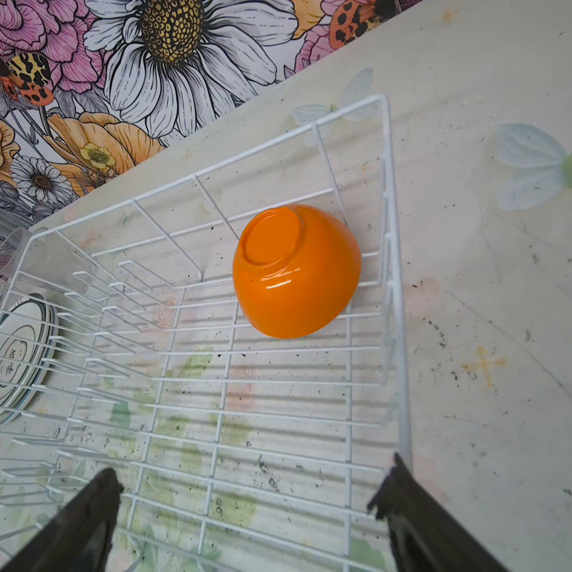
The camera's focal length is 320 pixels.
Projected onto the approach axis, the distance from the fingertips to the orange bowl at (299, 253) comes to 16.6 centimeters.
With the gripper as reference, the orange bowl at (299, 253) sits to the right.
